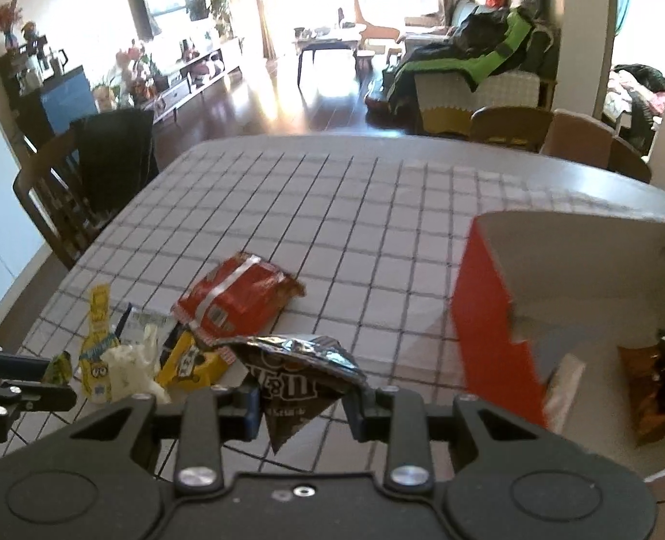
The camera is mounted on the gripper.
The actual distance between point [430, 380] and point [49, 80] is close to 251.2 centimetres.
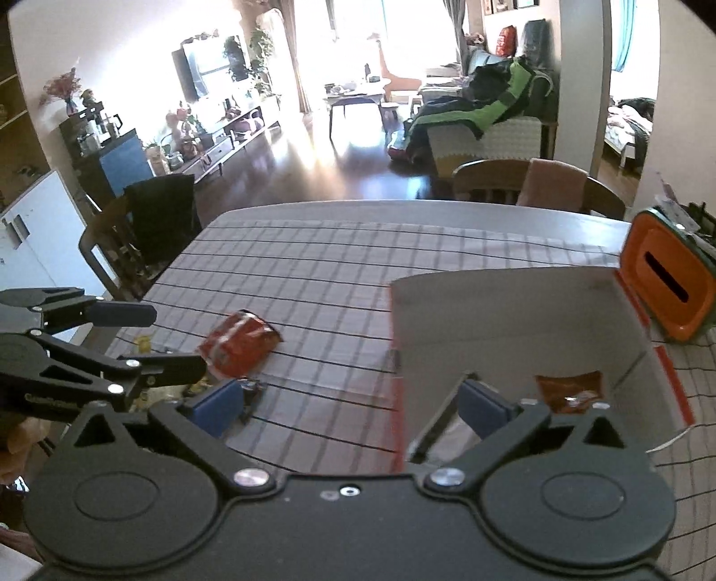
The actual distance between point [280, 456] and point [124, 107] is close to 301.6 centimetres.
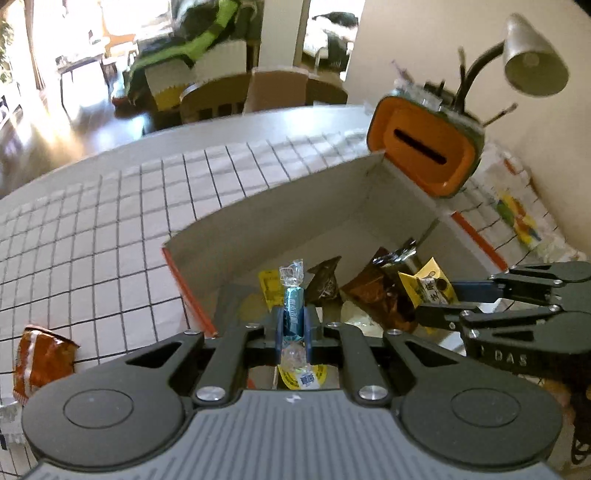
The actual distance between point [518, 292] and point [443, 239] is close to 14.4 centimetres.
